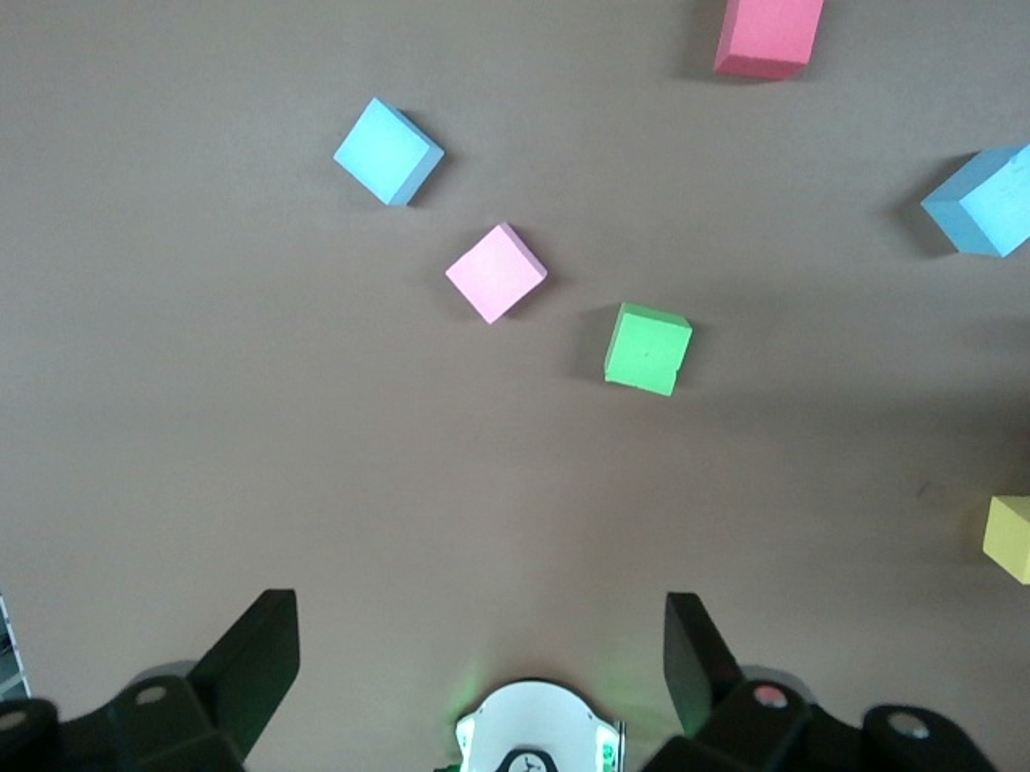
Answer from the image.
**Question:** In the camera's image, would moving the pink block seen at column 494, row 274 straight to the left head it toward the green block seen at column 649, row 338? Format: JSON
**Answer:** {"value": "no"}

**Question:** To slide the yellow foam cube seen at column 1006, row 539 toward the pink block seen at column 494, row 274, which way should I push it, left or right, from the camera's view? Format: JSON
**Answer:** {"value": "left"}

**Question:** Suppose a light puff of air blows the green block seen at column 649, row 338 slightly toward the camera's left. Do the green block seen at column 649, row 338 and the light blue cube seen at column 388, row 153 end up further apart or closer together? Format: JSON
**Answer:** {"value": "closer together"}

**Question:** Looking from the bottom of the picture upward, is the yellow foam cube seen at column 1006, row 539 seen later than the green block seen at column 649, row 338? Format: JSON
**Answer:** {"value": "no"}

**Question:** If the robot turned its wrist camera as little as possible so that the yellow foam cube seen at column 1006, row 539 just slipped out of view, would it turn right or left? Format: JSON
**Answer:** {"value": "left"}

